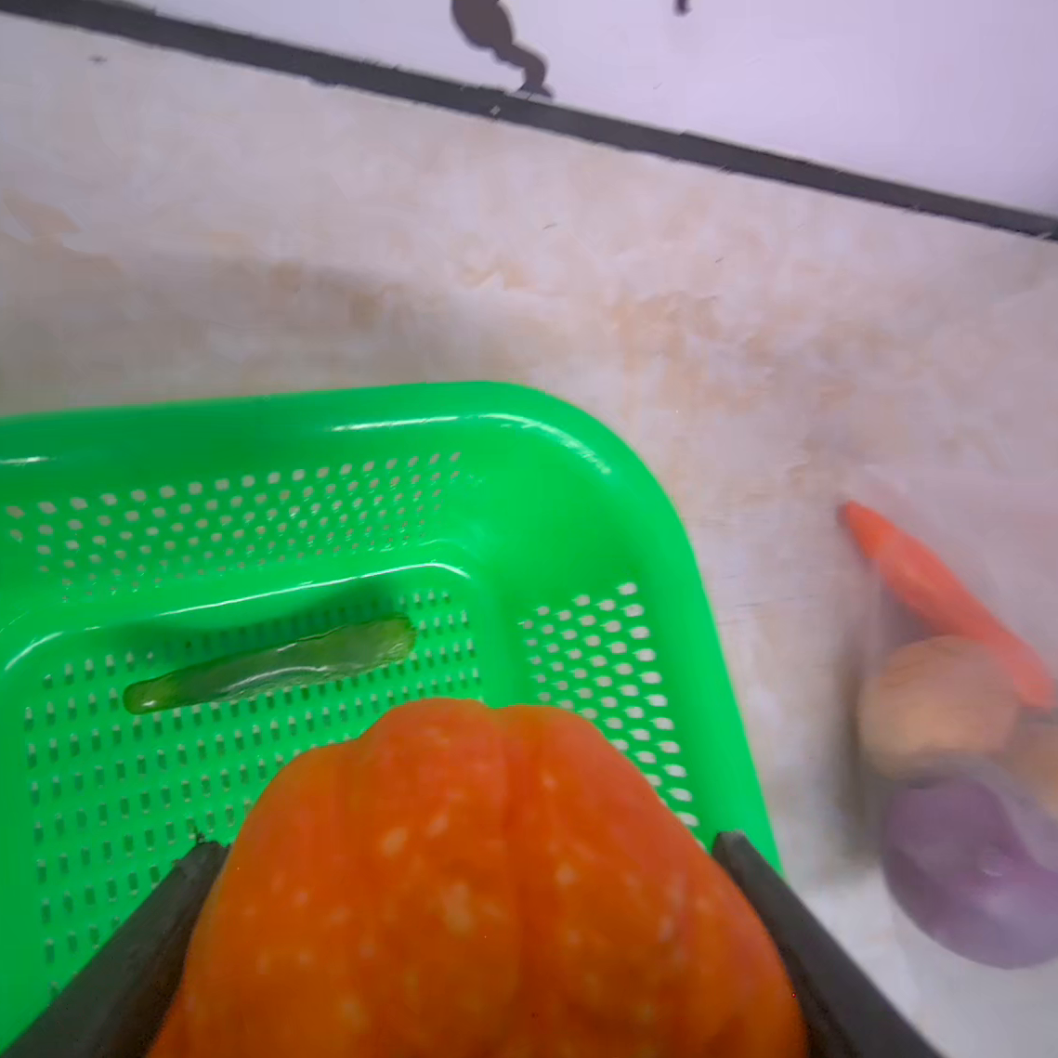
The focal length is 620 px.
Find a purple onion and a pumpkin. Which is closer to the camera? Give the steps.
Purple onion: at (984, 866), depth ≈ 26.4 cm
Pumpkin: at (476, 932), depth ≈ 5.8 cm
Compare the depths: 5.8 < 26.4
Closer to the camera: pumpkin
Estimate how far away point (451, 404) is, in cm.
19.2
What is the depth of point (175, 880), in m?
0.082
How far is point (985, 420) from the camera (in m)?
0.437
